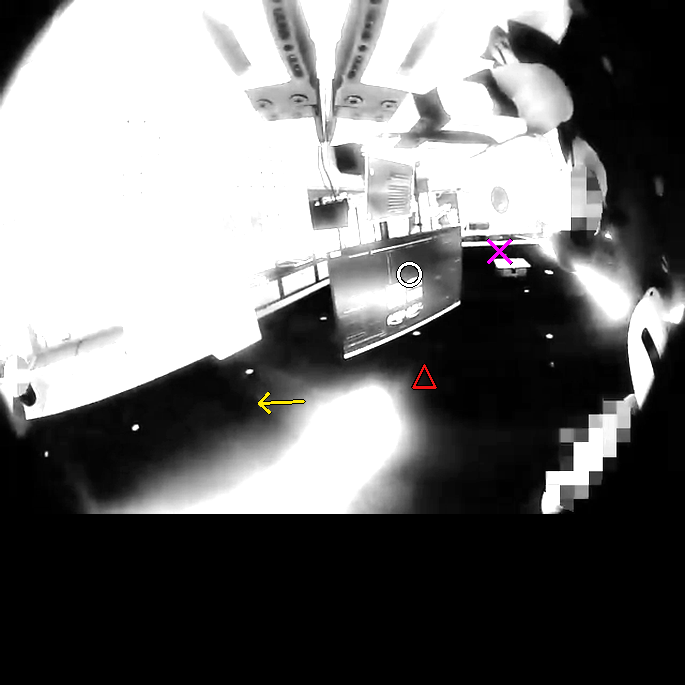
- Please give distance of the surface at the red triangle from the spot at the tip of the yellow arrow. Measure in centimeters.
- 178 centimetres
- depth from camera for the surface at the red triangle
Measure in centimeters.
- 199 centimetres
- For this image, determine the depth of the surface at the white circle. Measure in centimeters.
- 74 centimetres
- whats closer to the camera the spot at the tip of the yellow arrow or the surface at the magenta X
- the spot at the tip of the yellow arrow
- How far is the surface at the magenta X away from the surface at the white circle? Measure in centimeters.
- 582 centimetres
